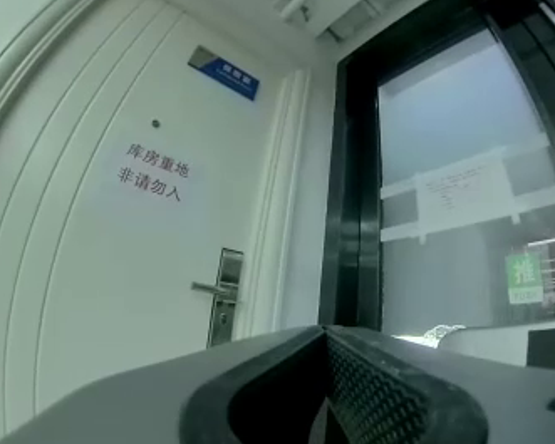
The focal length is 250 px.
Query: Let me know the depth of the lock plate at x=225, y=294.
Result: 73.0 centimetres
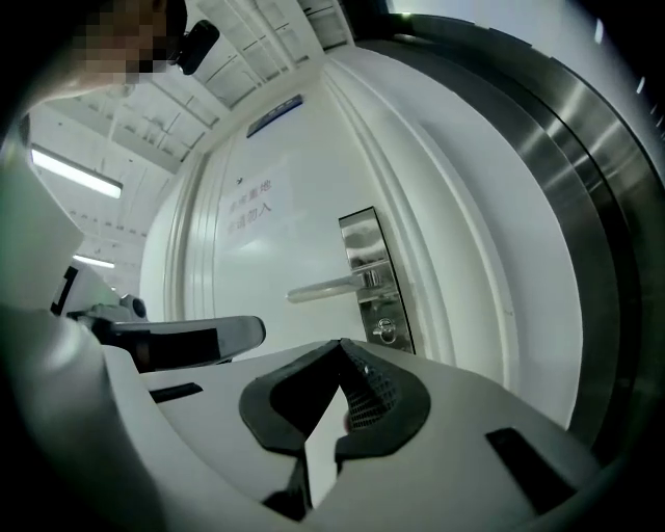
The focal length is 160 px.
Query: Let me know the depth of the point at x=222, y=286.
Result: 38.3 centimetres
